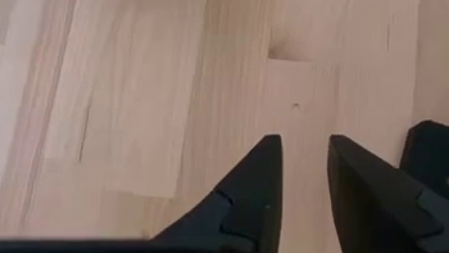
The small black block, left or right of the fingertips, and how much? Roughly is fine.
9 centimeters right.
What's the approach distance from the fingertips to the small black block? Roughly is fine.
That'd be 11 centimeters.
